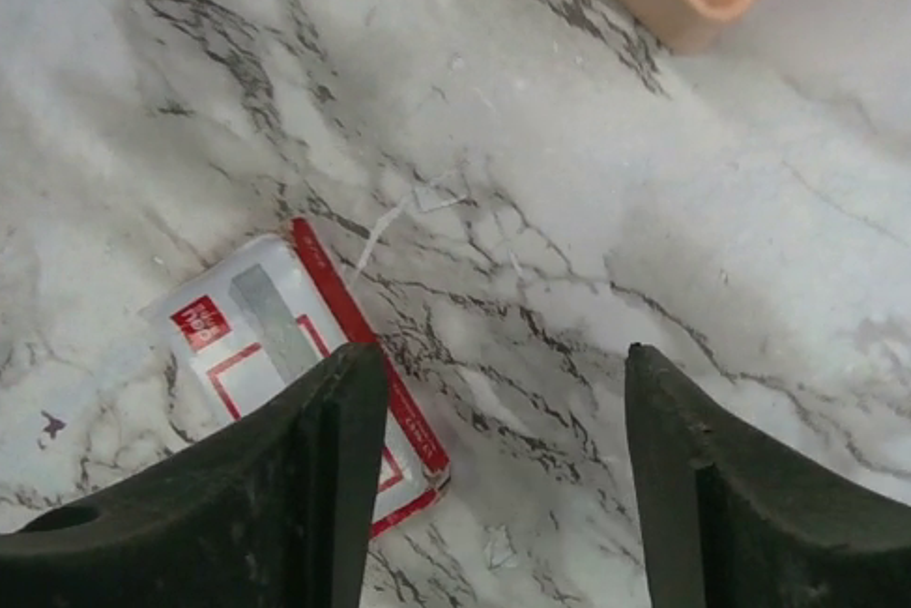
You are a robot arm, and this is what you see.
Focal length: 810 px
- how far do the fingers have to go forward to get to the box at (264, 337)
I need it in meters. Round it.
- Approximately 0.02 meters.
- sideways offset the box at (264, 337) vs gripper
I need it in meters. Round it.
- 0.05 meters left.
